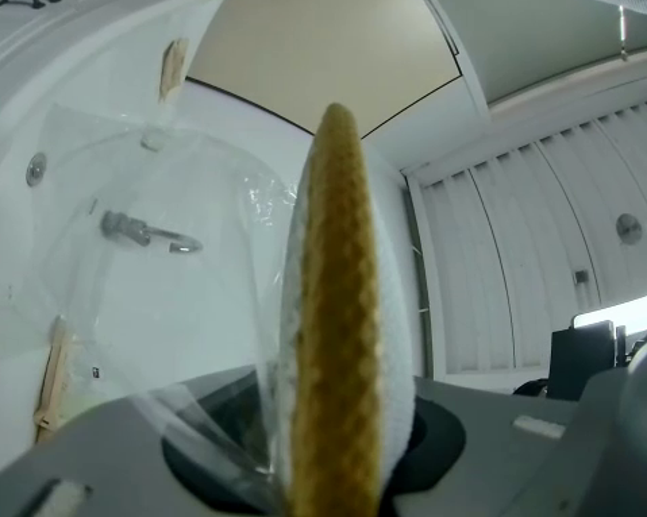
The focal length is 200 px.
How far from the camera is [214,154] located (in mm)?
656

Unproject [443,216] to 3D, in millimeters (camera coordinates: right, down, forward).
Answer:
(1128, -397, 1754)

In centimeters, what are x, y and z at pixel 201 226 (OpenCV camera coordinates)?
(-37.8, -10.4, 57.3)

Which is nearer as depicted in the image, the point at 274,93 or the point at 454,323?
the point at 274,93

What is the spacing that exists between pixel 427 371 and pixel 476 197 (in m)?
1.546

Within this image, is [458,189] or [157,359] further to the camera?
[458,189]

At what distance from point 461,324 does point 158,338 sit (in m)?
1.831

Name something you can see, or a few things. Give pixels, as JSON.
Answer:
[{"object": "slipper", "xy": [337, 355]}]

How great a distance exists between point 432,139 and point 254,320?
6.403 feet

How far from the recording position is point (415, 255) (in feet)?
5.777

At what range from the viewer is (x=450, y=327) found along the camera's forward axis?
1.447 meters

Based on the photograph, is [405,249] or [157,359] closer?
[157,359]

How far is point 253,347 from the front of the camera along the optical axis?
59.3cm

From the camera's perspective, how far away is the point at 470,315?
1.370 m

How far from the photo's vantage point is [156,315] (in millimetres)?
427

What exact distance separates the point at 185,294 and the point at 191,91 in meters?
0.845

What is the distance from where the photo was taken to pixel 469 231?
1.549 m

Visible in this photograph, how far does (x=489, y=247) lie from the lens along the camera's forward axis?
1.400m
